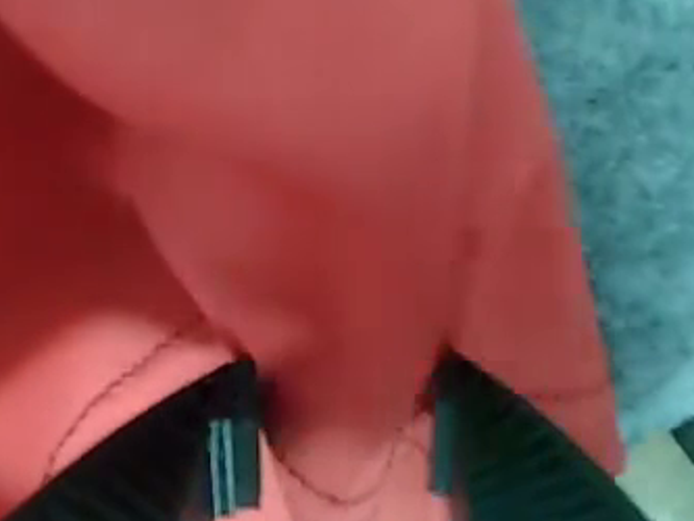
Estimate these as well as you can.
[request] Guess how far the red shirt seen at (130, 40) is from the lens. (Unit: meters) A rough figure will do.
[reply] Around 0.11 m.
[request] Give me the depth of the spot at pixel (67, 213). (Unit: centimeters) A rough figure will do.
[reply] Around 12 cm.
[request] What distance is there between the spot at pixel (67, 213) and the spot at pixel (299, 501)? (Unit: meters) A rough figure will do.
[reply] Around 0.06 m.
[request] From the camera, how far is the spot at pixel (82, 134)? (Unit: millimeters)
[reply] Around 115 mm.
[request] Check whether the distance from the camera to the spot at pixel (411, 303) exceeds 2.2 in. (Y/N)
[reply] Y.
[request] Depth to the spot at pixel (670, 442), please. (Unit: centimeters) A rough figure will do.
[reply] Around 17 cm.
